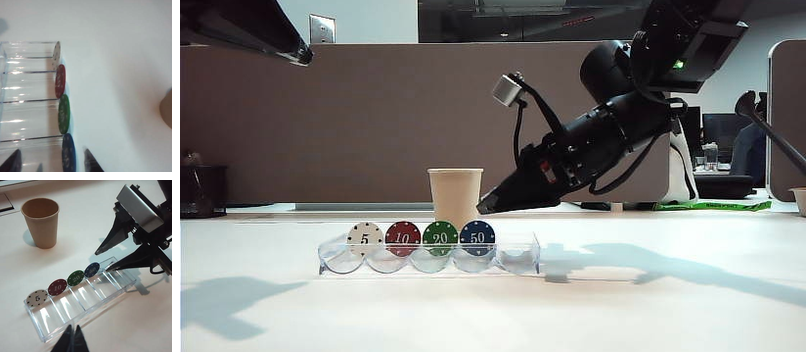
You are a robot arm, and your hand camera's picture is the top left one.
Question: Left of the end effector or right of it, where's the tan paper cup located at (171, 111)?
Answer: Right.

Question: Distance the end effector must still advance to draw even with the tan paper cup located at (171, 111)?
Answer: 8 cm.

